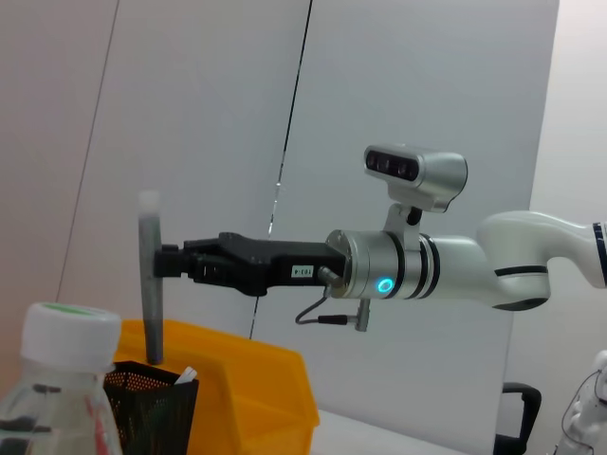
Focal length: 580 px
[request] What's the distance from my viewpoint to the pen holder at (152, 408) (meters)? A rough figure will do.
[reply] About 0.39 m.
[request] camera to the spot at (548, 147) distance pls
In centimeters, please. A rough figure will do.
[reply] Looks like 232 cm.
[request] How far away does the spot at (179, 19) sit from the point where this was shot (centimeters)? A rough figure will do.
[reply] Maybe 74 cm.
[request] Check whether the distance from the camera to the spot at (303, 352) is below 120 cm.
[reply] Yep
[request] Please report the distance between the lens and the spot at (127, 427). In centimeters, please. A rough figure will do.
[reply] Close to 38 cm.
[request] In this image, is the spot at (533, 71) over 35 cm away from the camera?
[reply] Yep
